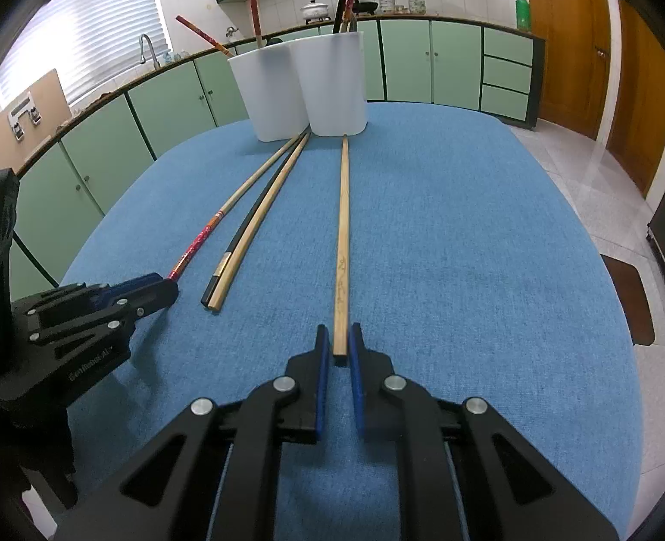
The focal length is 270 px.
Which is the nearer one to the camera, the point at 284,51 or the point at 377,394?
the point at 377,394

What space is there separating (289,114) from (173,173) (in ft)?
0.61

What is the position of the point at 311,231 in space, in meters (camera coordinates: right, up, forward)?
(-0.014, 0.026, 0.178)

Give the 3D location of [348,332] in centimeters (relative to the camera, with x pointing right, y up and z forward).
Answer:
(0.7, -3.0, 12.5)

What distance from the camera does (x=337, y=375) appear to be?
11.5 centimetres

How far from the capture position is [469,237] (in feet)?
0.51

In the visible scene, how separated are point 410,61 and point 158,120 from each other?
1.67 meters

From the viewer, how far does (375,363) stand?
9.1 centimetres

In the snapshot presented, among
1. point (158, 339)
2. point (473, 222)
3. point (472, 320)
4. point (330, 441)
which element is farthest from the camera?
point (473, 222)

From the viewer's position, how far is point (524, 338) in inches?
4.20

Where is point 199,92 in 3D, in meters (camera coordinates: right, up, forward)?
(-0.818, 1.083, 1.189)

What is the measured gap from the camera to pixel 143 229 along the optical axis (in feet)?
0.75

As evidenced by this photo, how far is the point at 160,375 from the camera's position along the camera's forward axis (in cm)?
12.4

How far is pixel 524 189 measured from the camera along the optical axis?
18.0 cm

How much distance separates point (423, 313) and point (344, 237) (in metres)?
0.07

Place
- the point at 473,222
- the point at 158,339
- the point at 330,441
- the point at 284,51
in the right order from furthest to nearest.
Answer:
the point at 284,51 > the point at 473,222 > the point at 158,339 > the point at 330,441

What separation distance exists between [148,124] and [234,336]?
1514 mm

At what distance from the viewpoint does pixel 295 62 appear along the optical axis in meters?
0.21

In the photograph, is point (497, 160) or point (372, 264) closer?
point (372, 264)

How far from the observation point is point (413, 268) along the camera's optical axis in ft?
0.48

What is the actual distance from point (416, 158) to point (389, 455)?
0.23 metres

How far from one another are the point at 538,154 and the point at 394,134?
156.3 centimetres

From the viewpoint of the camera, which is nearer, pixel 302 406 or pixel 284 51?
pixel 302 406
